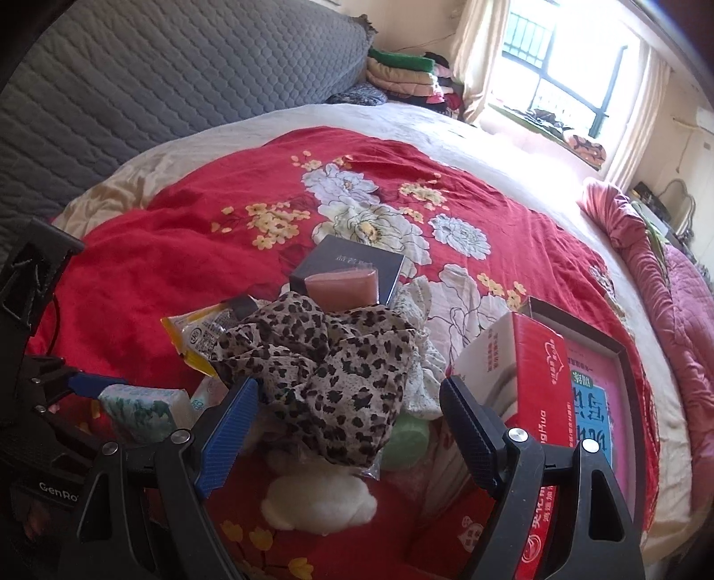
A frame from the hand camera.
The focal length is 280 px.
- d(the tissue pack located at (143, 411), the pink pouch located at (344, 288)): 0.14 m
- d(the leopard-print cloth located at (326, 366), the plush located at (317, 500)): 0.08 m
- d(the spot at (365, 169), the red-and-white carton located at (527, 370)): 0.48 m
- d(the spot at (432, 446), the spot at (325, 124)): 0.83 m
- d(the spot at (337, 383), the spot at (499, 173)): 0.89 m
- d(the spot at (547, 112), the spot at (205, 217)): 3.71 m
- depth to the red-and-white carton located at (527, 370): 0.14 m
